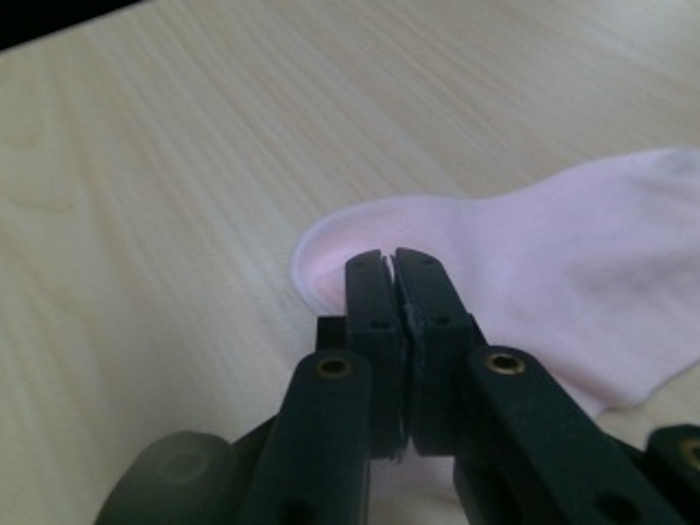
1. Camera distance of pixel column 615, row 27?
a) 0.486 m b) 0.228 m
b
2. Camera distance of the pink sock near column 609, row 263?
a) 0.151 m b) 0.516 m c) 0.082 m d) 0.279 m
a
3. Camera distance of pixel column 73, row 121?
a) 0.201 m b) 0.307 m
a
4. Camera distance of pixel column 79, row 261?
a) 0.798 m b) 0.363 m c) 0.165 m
c
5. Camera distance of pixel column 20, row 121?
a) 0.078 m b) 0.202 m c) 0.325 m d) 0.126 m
b
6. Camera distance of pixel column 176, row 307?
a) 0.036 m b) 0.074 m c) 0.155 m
c
